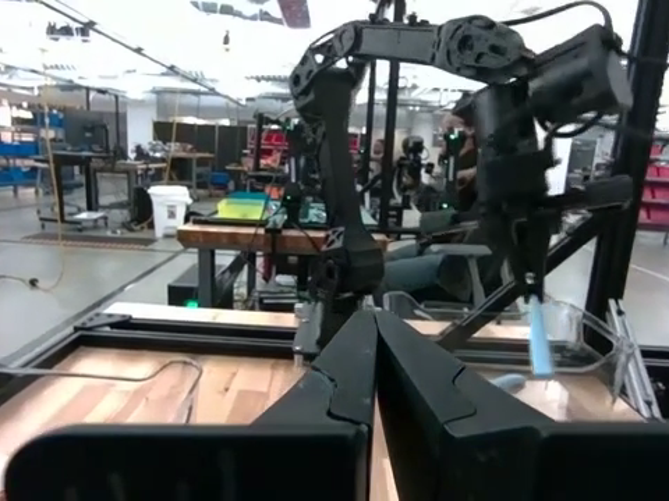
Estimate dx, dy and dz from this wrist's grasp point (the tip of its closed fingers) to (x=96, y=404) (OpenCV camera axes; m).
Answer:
(-0.272, 0.150, 0.383)

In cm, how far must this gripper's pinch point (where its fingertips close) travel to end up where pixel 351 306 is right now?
53.0

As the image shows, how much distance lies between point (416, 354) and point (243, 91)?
5.165m

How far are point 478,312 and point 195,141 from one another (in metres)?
4.773

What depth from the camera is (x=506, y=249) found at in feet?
1.395

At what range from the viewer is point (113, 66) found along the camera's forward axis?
4692mm

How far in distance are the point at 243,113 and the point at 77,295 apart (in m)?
2.634

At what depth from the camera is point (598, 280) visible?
60.5 centimetres

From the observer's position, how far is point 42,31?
4.488 m

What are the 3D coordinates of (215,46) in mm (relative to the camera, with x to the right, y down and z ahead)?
(-1239, -2123, 4686)

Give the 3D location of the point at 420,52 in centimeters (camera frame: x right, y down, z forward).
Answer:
(9.1, -21.1, 48.0)

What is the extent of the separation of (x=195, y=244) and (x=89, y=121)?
401.8 centimetres

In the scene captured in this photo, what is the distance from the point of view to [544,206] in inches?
16.30

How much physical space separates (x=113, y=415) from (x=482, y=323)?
467mm

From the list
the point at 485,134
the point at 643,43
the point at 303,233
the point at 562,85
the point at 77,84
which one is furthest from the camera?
the point at 77,84

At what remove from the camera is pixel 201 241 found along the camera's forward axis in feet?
5.342

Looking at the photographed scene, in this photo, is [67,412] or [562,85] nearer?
[562,85]

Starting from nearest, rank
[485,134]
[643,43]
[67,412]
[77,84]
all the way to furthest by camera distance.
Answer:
[485,134]
[67,412]
[643,43]
[77,84]

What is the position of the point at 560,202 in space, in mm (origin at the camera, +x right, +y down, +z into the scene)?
(204, -43, 404)

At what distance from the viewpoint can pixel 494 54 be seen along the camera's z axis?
415 millimetres

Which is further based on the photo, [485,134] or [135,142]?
[135,142]

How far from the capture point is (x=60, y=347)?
59.1 centimetres

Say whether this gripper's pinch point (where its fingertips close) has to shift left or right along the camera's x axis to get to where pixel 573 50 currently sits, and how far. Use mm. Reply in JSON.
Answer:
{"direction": "right", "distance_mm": 192}

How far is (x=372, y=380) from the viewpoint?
7.0 centimetres

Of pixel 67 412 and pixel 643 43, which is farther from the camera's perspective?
pixel 643 43

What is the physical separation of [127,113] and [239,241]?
404.1cm

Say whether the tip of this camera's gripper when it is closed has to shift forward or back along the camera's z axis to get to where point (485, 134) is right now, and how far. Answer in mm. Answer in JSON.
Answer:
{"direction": "forward", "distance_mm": 316}
